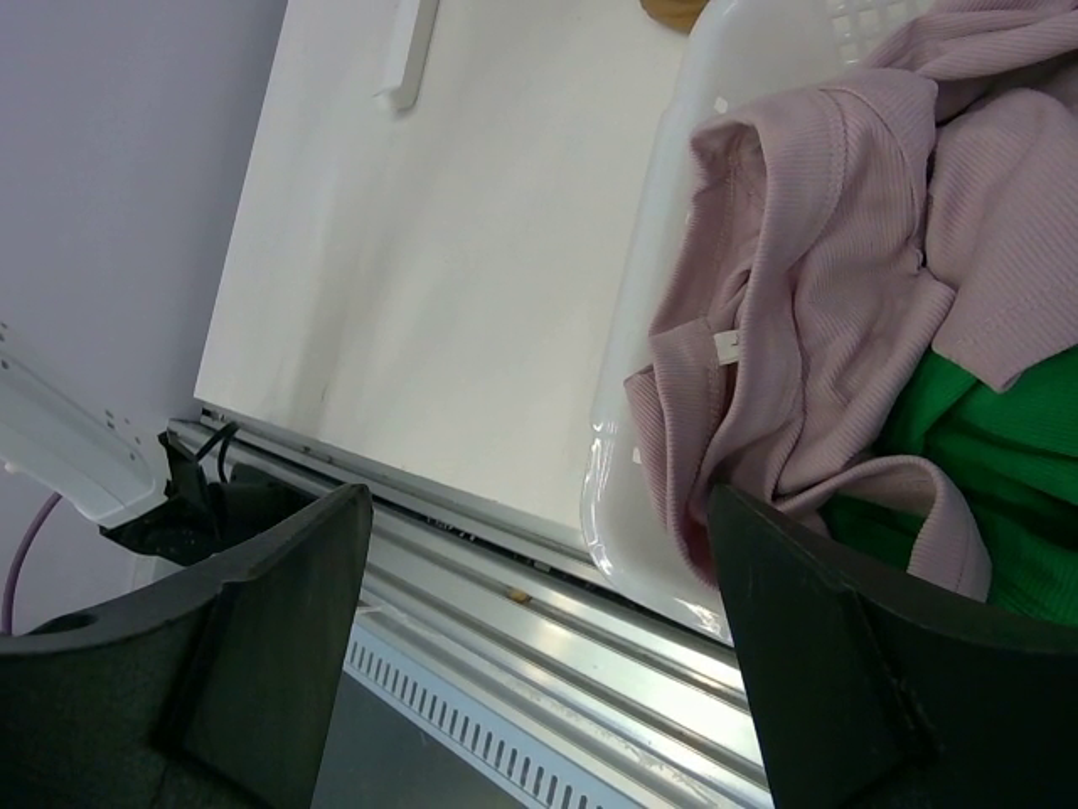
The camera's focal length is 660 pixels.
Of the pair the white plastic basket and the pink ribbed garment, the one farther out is the white plastic basket.
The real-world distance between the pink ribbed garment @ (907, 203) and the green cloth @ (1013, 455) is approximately 8 cm.
